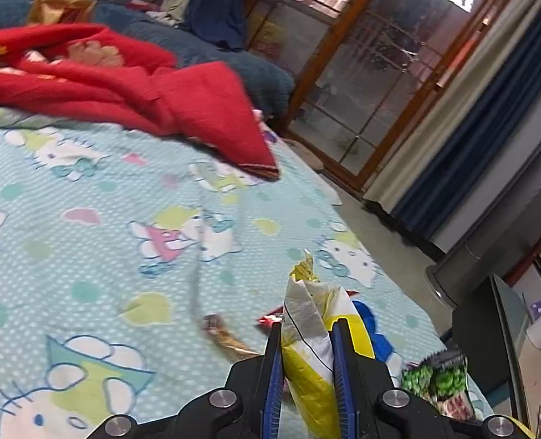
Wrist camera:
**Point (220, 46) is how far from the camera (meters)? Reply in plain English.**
Somewhere near 1.998 metres.

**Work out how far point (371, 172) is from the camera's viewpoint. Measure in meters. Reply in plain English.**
About 2.367 metres from the camera.

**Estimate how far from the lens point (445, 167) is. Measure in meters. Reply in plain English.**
1.856 metres, roughly.

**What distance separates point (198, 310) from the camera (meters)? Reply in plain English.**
That's 0.246 metres.

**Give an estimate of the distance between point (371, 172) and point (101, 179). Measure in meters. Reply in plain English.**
That's roughly 2.258 metres.

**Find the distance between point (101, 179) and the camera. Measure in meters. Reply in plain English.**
The depth is 0.311 metres.

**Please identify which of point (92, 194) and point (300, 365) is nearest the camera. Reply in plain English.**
Pretty sure it's point (300, 365).

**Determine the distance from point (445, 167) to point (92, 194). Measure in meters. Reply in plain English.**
approx 2.006 metres

